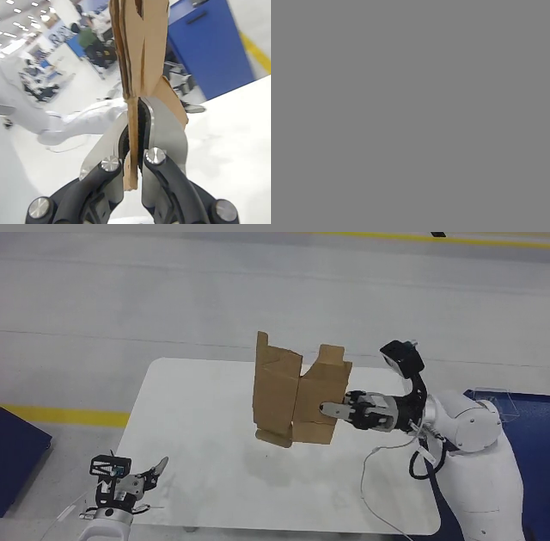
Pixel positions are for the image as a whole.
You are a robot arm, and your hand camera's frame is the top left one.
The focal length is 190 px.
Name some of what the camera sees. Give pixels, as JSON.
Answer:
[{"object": "cardboard", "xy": [140, 27]}]

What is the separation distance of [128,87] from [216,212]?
63mm

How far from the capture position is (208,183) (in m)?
0.544

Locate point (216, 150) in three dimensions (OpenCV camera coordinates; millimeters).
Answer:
(253, 120, 606)

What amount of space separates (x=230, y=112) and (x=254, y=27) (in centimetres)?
222.6

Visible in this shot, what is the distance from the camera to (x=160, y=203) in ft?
0.278

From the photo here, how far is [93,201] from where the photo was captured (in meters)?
0.075

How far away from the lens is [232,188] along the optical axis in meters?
0.500

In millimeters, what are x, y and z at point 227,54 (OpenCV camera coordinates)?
(649, -397, 1358)

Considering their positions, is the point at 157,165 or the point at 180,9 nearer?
the point at 157,165

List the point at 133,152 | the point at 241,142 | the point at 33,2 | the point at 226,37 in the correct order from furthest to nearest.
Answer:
the point at 33,2 > the point at 226,37 > the point at 241,142 > the point at 133,152

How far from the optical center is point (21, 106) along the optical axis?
48.8cm

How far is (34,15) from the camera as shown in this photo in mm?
5946

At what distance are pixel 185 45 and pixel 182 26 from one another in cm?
13.1

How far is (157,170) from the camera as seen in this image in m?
0.082

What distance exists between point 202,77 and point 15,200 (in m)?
1.443

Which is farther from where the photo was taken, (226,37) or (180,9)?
(180,9)

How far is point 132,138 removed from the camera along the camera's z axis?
105mm
